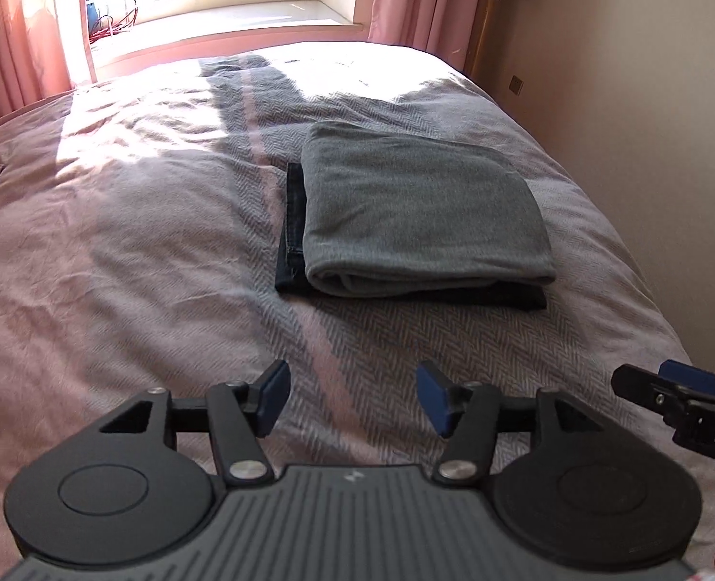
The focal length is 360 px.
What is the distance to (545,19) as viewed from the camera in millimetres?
1009

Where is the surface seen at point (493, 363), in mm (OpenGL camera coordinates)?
(143, -77, -351)

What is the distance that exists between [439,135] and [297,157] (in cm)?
25.4

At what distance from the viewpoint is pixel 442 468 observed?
0.062 m

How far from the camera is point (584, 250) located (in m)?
0.444

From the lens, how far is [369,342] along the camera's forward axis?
0.354 metres

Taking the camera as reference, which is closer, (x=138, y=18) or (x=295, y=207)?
(x=295, y=207)

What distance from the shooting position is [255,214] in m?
0.454

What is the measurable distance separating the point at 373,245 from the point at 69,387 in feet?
1.229

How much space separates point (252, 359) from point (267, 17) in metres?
1.748

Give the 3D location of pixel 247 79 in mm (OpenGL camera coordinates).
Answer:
(-251, 477, -680)

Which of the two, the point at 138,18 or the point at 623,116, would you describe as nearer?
the point at 623,116

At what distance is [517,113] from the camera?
145.6cm

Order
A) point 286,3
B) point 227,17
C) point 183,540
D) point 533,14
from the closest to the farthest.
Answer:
point 183,540
point 533,14
point 227,17
point 286,3

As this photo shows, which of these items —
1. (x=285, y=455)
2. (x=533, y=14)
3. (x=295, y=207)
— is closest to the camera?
(x=285, y=455)

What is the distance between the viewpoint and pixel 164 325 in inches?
13.64

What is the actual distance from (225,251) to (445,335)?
0.276m

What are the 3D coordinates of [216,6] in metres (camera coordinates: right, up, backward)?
(-0.900, 1.789, -1.592)

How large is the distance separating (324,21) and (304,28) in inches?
4.54

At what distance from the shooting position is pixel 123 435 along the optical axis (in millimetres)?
63

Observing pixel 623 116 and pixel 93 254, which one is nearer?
pixel 93 254

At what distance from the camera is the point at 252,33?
120.2 cm

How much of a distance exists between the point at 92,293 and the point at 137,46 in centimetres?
147.2
